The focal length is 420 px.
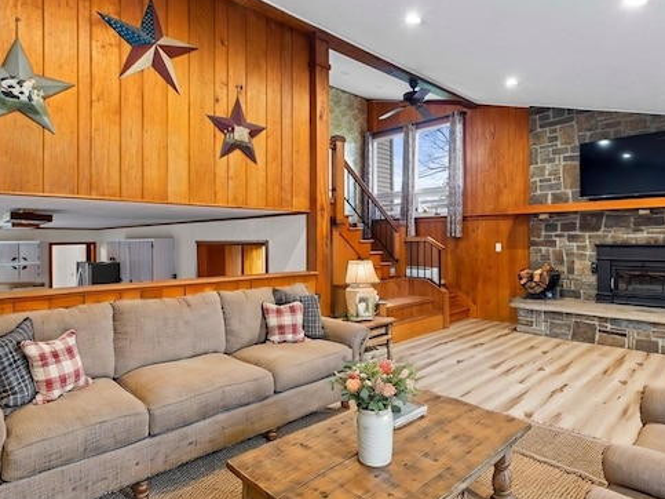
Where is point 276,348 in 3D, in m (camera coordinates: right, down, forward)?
(-0.43, 0.77, 3.35)

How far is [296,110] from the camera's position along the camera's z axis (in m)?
4.54

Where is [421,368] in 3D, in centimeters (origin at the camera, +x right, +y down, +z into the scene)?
(95, 126, 442)

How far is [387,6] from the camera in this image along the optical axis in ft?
10.7

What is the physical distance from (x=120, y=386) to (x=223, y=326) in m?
0.88

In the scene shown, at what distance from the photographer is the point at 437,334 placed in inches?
233

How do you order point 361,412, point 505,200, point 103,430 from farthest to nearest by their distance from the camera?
point 505,200, point 103,430, point 361,412

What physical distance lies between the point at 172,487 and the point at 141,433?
409 mm

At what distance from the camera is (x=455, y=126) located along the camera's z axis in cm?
711

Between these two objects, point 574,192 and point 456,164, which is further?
point 456,164

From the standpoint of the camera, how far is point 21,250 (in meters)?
8.46

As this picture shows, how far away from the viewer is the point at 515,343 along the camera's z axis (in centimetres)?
537

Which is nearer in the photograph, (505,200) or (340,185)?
(340,185)

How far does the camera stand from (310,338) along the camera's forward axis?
3652mm

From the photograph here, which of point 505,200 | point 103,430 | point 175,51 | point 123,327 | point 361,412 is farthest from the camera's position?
point 505,200

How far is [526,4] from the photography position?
2.74m

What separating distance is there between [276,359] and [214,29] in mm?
2902

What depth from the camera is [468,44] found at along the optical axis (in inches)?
146

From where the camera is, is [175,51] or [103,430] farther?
[175,51]

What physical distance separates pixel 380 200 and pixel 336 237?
3398 mm

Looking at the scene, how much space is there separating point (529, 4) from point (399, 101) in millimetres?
5699

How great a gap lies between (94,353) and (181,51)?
2.45 m

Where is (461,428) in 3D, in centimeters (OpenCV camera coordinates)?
(65, 89, 208)
